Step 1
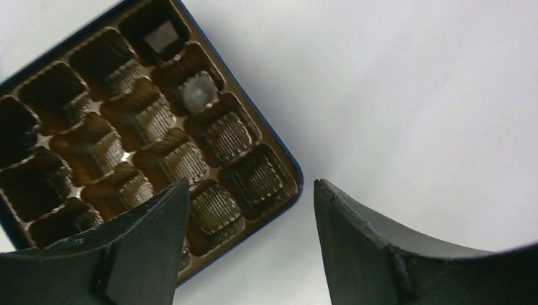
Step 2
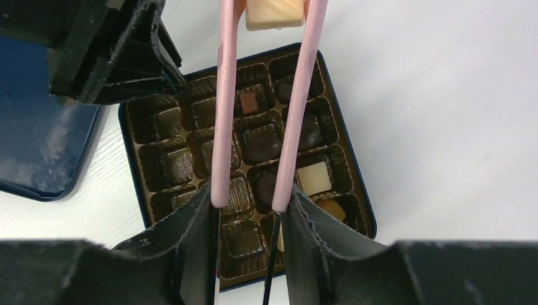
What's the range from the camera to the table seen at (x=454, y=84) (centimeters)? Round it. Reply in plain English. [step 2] The camera is separated from the table seen at (x=454, y=84) by 33 cm.
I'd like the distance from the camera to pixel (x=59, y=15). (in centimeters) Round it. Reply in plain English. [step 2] In camera coordinates, pixel (x=59, y=15) has a depth of 15 cm.
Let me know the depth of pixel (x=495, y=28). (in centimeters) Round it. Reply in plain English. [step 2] The distance from the camera to pixel (x=495, y=28) is 34 cm.
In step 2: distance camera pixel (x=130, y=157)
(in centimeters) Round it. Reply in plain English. The depth of pixel (x=130, y=157) is 26 cm.
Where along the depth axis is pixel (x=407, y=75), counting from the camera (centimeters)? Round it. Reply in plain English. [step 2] The estimated depth of pixel (x=407, y=75) from the camera is 33 cm.
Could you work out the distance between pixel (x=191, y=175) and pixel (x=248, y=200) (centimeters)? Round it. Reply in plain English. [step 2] The distance separating pixel (x=191, y=175) and pixel (x=248, y=200) is roughly 5 cm.
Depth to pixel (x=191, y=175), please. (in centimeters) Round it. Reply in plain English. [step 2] In camera coordinates, pixel (x=191, y=175) has a depth of 27 cm.
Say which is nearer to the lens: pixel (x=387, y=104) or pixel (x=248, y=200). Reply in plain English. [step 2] Of pixel (x=387, y=104) and pixel (x=248, y=200), nearest the camera position is pixel (x=248, y=200).
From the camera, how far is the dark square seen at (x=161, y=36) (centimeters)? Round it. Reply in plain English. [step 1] The z-distance from the camera to the dark square seen at (x=161, y=36) is 24 cm.
